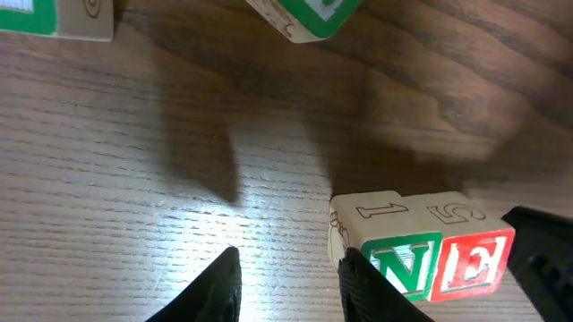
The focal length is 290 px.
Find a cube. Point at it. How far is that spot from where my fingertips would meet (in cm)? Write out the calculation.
Where the fingertips would meet: pixel (285, 264), depth: about 9.5 cm
Cube: pixel (478, 235), depth: about 9.9 cm
Ahead = object depth - fingertip depth = 9.9 - 9.5 = 0.4 cm
Right of the fingertips: about 6.6 cm
Down from the fingertips: about -0.8 cm
Distance = sqrt(ahead^2 + right^2 + down^2) = sqrt(0.4^2 + 6.6^2 + (-0.8)^2) = 6.7 cm
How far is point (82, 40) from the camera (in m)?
0.082
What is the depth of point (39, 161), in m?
0.092
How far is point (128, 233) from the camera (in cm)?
10.6
